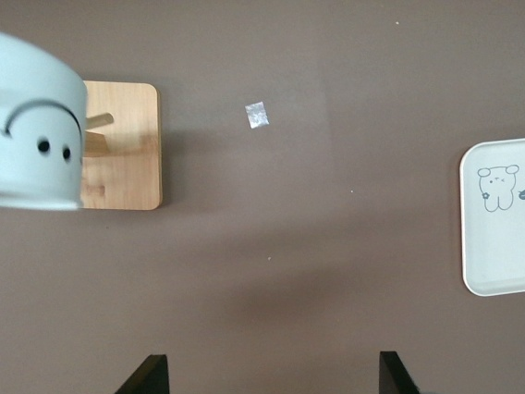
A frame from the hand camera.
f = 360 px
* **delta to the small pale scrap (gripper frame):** left: 47 mm / up: 184 mm / forward: 320 mm
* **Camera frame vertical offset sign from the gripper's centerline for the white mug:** up
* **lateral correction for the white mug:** left
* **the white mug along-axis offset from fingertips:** 47 mm
